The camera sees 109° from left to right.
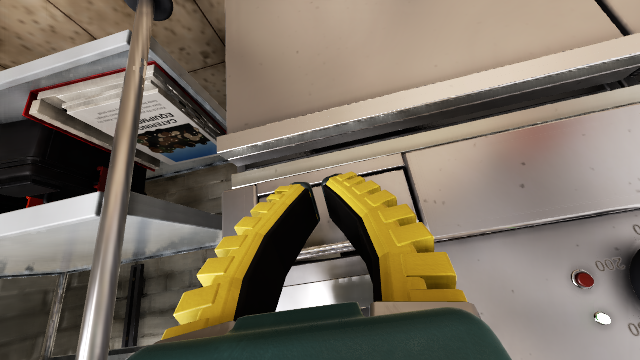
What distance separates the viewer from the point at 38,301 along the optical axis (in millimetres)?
841

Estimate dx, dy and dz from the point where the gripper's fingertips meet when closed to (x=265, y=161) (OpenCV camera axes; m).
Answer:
(-0.081, -0.040, 0.199)

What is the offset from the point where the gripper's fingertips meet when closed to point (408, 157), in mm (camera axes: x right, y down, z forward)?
(78, -33, 63)

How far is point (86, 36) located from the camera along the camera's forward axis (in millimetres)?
606

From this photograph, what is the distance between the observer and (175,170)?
86.7cm

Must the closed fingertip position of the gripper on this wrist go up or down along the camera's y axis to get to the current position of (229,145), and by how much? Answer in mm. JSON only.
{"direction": "up", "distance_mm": 48}

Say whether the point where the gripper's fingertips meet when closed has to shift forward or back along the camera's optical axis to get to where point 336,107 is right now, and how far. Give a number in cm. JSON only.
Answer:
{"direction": "forward", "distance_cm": 8.1}

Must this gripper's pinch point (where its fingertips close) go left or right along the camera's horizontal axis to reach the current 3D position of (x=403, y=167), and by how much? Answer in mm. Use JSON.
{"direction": "right", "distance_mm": 75}

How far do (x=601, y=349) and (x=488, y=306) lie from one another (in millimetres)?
68

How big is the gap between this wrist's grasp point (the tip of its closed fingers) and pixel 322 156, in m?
0.103

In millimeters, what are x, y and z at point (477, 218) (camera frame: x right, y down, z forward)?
(123, 30, 178)

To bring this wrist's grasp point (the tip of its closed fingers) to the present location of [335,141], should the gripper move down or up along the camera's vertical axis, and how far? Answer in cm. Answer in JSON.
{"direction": "up", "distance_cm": 5.4}

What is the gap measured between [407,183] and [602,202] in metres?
0.133

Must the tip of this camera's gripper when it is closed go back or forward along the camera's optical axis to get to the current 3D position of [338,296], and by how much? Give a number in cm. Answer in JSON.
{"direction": "forward", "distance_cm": 5.2}

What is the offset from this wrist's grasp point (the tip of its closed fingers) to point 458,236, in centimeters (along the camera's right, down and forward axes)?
(10.7, 3.1, 3.8)

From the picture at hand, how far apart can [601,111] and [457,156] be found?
117 mm

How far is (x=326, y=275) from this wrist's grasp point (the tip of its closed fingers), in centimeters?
9.3

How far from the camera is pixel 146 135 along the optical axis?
1.857ft

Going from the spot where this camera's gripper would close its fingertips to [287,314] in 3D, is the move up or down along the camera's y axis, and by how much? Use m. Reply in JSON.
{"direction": "down", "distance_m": 0.020}

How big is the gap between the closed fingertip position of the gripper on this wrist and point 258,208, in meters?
0.039
